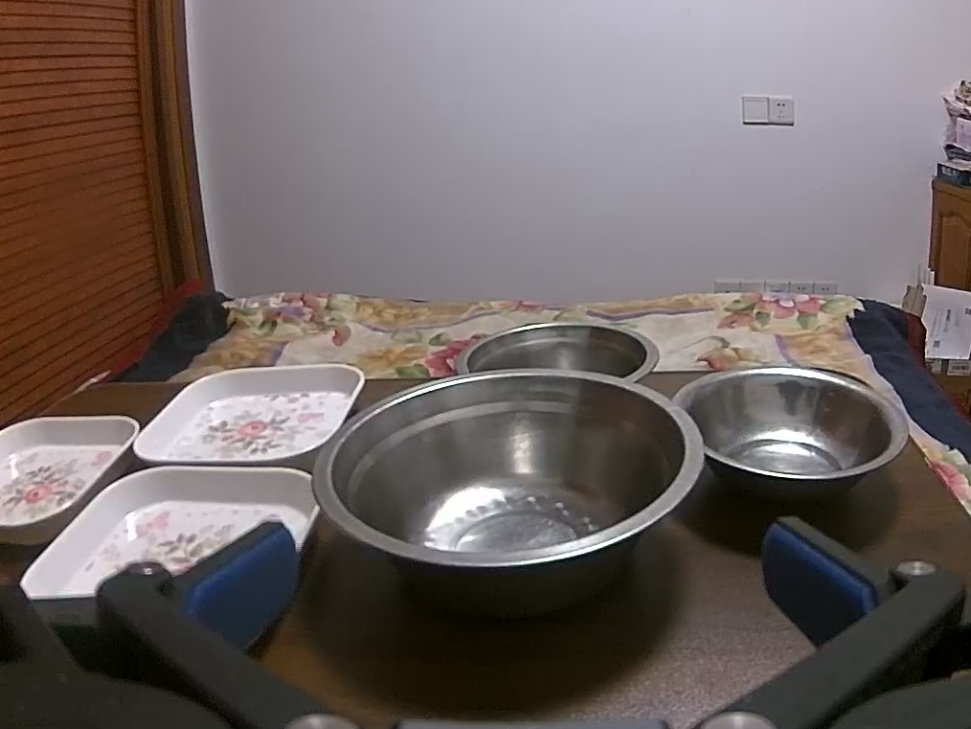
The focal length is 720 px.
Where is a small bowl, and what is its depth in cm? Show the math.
Position in the image: (559, 348)
Endpoints: (472, 345), (658, 353)
Apparent size = √((658 - 472)² + (353 - 345)²) = 186 px
True size ≈ 13.0 cm
Distance = focal length · true size / apparent size = 720 · 13.0 / 186 = 50.3 cm
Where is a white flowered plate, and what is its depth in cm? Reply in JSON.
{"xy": [22, 486], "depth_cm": 40.2}
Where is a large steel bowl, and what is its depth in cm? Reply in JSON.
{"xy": [511, 494], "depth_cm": 38.5}
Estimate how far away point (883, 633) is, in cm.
7.3
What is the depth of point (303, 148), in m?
2.303
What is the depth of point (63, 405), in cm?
54.9
